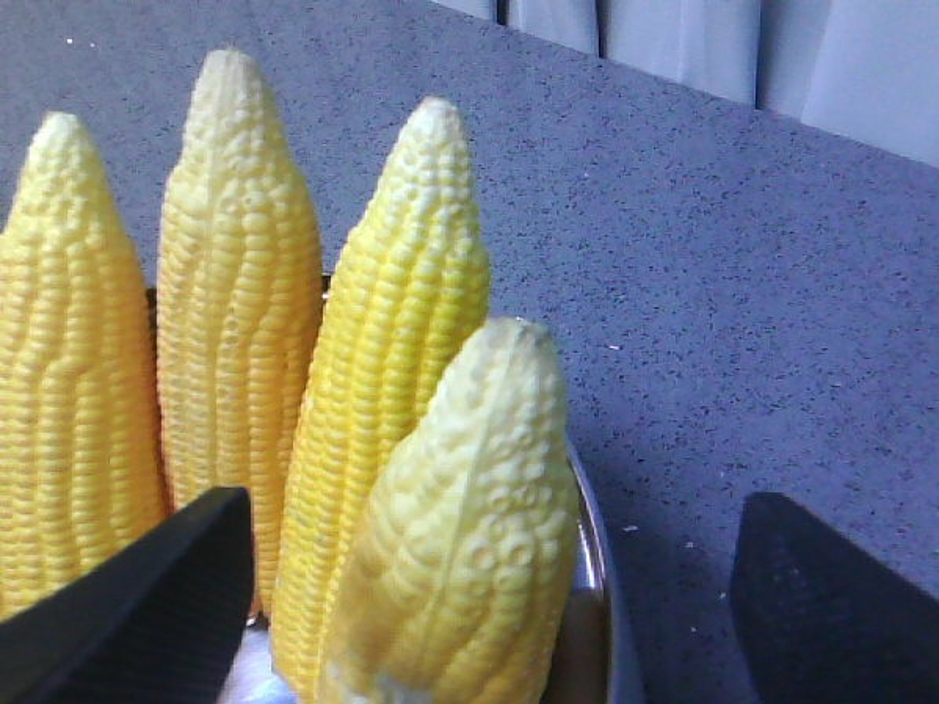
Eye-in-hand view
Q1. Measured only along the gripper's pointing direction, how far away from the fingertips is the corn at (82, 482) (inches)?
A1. 4 in from the fingertips.

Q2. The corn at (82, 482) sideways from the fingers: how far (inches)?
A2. For the corn at (82, 482): 5 in to the left.

